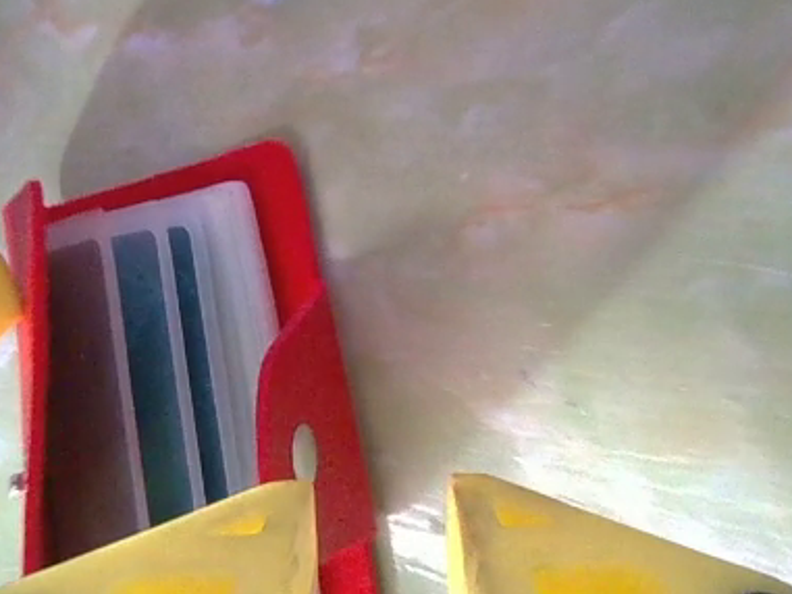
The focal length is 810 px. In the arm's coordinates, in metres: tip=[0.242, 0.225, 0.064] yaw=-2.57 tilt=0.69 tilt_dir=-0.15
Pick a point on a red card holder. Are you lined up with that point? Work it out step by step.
Red card holder: at (302, 385)
Going straight down, the gripper lands at: (547, 408)
Error right in the picture: about -0.036 m
Error up in the picture: about 0.004 m
Picture right, in the arm's axes = (cos(yaw), sin(yaw)) = (cos(-2.57), sin(-2.57)) = (-0.841, -0.541)
Picture up, in the arm's axes = (-sin(yaw), cos(yaw)) = (0.541, -0.841)
Move = error right * picture right + error up * picture up = -0.036 * (-0.841, -0.541) + 0.004 * (0.541, -0.841) = (0.032, 0.016) m
Goal = tip + move = (0.242, 0.225) + (0.032, 0.016) = (0.274, 0.241) m
Distance to move = sqrt(0.032^2 + 0.016^2) = 0.036 m
Lined up (within 0.02 m)? 0.036 >= 0.02, so no
